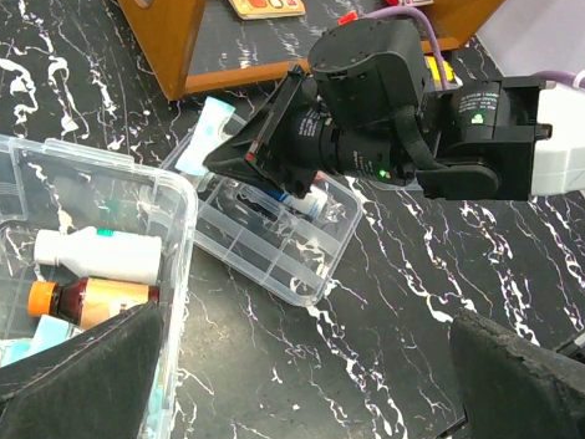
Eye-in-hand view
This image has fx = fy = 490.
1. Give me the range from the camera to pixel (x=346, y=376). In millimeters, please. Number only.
485
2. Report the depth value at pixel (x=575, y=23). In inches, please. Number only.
29.5
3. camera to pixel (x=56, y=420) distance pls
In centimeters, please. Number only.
8.9
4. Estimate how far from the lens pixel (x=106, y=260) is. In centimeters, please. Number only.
40.9
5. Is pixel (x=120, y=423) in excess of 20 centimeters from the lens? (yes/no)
No.
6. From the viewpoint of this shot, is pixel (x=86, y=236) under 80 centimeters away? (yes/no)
Yes.
